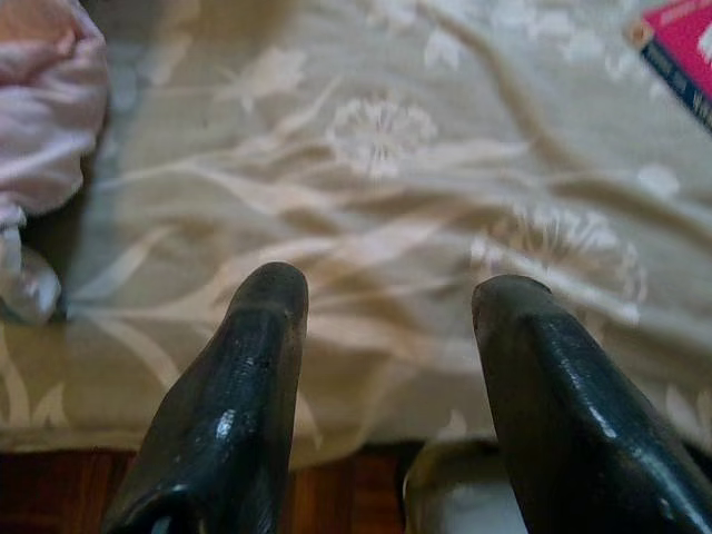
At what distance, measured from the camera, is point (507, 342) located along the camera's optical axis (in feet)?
0.27

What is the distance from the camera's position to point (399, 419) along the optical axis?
0.21 m

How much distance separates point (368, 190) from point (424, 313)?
0.07 m

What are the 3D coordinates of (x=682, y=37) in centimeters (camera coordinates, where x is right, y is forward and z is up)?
(17.9, 24.5, 12.8)

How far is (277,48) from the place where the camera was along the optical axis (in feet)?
0.85

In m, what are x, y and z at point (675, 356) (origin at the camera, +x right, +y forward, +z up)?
(0.148, 0.207, -0.041)

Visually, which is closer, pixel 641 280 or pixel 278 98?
pixel 641 280

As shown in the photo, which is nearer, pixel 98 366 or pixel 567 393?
pixel 567 393

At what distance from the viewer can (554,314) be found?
75 mm

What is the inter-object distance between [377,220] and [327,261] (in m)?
0.03

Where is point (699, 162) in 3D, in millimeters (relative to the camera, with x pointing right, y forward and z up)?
(174, 227, 54)

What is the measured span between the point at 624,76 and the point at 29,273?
1.034ft

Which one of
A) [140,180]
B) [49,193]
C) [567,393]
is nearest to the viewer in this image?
[567,393]

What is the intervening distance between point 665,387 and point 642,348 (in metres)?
0.02

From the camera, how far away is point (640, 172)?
22.6cm

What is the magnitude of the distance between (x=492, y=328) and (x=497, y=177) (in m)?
0.15

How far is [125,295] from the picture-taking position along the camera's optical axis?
216 mm

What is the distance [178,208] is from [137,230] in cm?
2.3

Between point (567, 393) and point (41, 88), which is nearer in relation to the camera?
point (567, 393)

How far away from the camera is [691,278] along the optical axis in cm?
21.0

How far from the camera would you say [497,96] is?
0.25 metres

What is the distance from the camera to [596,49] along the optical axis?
25.5cm

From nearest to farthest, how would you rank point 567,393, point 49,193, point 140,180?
point 567,393 → point 49,193 → point 140,180
